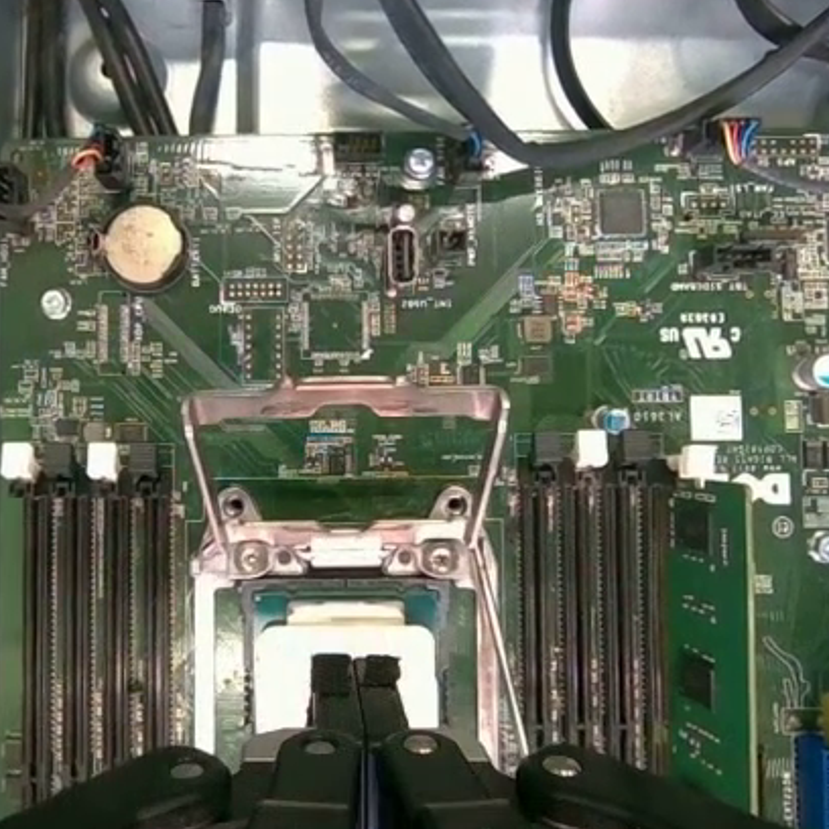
the coin battery - width:
0.021 m
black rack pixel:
not visible
pixel of the cpu cover:
x=346, y=413
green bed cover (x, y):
not found
